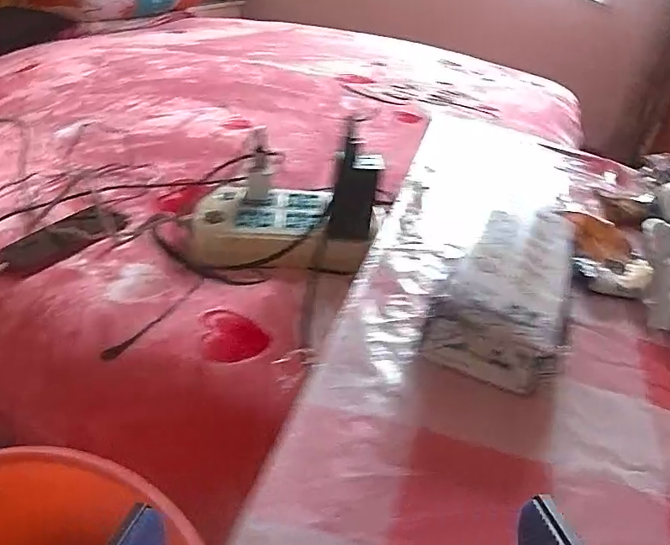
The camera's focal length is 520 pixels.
1. Which has more distance from the camera: the orange bin near (11, 518) or the checked tabletop near (432, 542)?
orange bin
2. Which has more distance from the camera: the surface at (627, 172) or the bed near (179, 98)?
bed near (179, 98)
3. Which has more distance from the camera: the surface at (610, 130) or the surface at (23, 453)?
surface at (610, 130)
4. Which has more distance from the camera: the surface at (626, 479) or the surface at (18, 61)?
surface at (18, 61)
5. Which has more distance from the camera: the long box near (504, 299) or the surface at (559, 11)?
surface at (559, 11)
6. What's the range from the camera to the surface at (587, 107) (cm)? Roughly is fine.
237
7. How far do you reckon the long box near (504, 299) is from the bed near (179, 98) (cm)? Roughly is fine.
81
